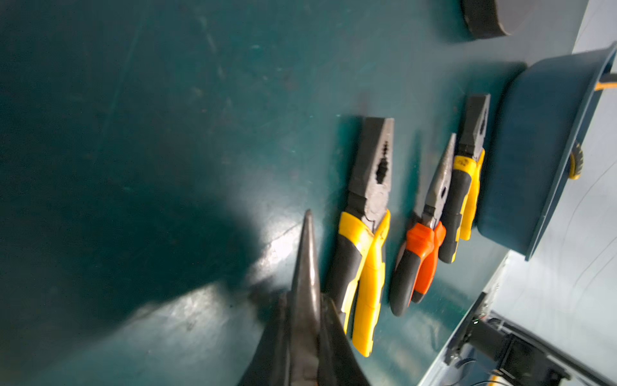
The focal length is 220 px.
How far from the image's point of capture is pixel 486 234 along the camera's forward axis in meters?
0.32

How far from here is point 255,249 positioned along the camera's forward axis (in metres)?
0.10

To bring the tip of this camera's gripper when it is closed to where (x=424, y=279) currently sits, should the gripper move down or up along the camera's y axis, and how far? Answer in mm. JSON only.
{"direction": "down", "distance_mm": 37}

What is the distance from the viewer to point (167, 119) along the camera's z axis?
2.71 inches

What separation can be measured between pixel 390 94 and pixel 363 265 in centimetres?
9.9

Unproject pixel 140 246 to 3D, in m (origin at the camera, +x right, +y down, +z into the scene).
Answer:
(-0.056, 0.019, 0.074)

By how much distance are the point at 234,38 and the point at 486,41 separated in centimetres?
22.7

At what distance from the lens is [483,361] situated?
484 mm

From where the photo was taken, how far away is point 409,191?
0.586 ft

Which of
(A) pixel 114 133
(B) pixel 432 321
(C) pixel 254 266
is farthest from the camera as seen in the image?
(B) pixel 432 321

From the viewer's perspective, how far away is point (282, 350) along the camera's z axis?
66 millimetres

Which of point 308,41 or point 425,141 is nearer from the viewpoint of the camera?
point 308,41

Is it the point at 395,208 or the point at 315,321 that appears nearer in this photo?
the point at 315,321

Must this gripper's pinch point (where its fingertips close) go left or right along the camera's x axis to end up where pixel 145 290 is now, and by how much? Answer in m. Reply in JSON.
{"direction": "left", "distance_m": 0.058}

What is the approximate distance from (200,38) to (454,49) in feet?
0.59

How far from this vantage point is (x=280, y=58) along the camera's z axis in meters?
0.09

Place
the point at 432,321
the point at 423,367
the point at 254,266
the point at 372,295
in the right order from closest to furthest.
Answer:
the point at 254,266 < the point at 372,295 < the point at 432,321 < the point at 423,367

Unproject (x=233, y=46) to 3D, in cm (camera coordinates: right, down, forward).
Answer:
(-2.4, -4.5, 7.4)

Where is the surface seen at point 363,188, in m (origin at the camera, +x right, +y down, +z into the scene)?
(0.032, 0.001, 0.117)

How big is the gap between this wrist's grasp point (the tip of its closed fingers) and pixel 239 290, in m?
0.03

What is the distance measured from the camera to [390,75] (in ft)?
0.41

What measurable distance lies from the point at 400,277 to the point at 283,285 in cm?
12.4

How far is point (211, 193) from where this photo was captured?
0.08 metres

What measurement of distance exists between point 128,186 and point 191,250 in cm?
3.1

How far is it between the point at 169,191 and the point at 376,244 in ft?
0.38

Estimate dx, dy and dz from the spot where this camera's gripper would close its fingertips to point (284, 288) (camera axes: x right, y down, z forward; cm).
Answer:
(-1.1, 0.3, 2.6)

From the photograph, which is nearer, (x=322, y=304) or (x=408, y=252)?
(x=322, y=304)
